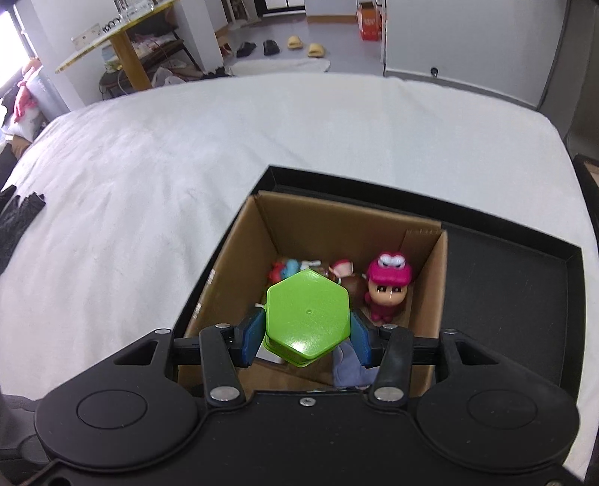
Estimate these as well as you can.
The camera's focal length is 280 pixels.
**Question:** Along the viewing direction, how far away is the surface at column 168, row 268 (centimetres)? Reply in plain English.
**Answer:** Along the camera's viewing axis, the surface at column 168, row 268 is 31.1 cm out.

**Question:** Along the viewing direction, how far away is the surface at column 473, row 301 (centimetres)? Reply in plain English.
**Answer:** Along the camera's viewing axis, the surface at column 473, row 301 is 24.6 cm out.

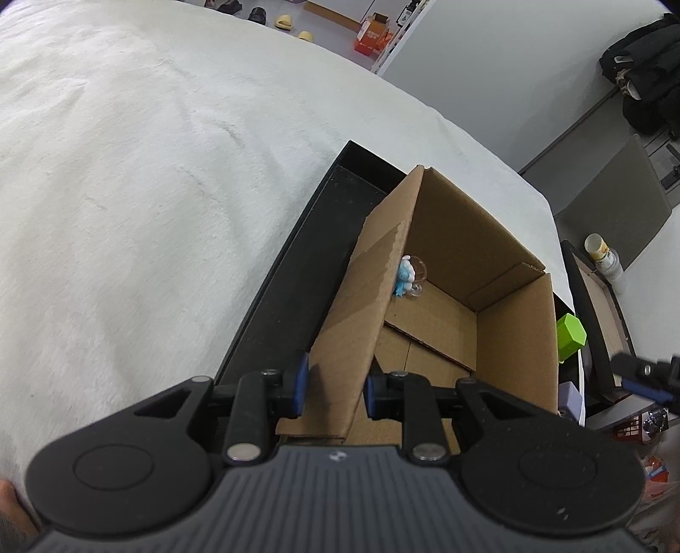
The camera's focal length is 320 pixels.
**Question:** Along the viewing direction, how far away is the surface at column 455, row 61 (centimetres)? Reply in plain English.
**Answer:** Along the camera's viewing axis, the surface at column 455, row 61 is 112.3 cm out.

**Question:** Along the viewing direction, how far away is the surface at column 429, row 446 (centimetres)? Reply in plain English.
**Answer:** Along the camera's viewing axis, the surface at column 429, row 446 is 6.1 cm out.

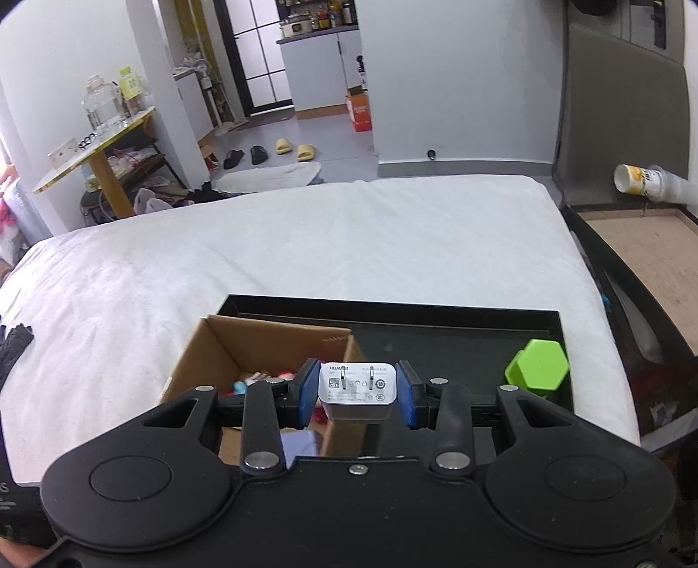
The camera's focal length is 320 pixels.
**Question:** Along the viewing direction, how far away is the surface at column 123, row 170 (centimetres)? Reply in plain English.
**Answer:** Along the camera's viewing axis, the surface at column 123, row 170 is 124.5 cm out.

**Question:** Along the viewing direction, how far away is the surface at column 156, row 237 (centimetres)? Reply in plain English.
**Answer:** Along the camera's viewing axis, the surface at column 156, row 237 is 64.4 cm out.

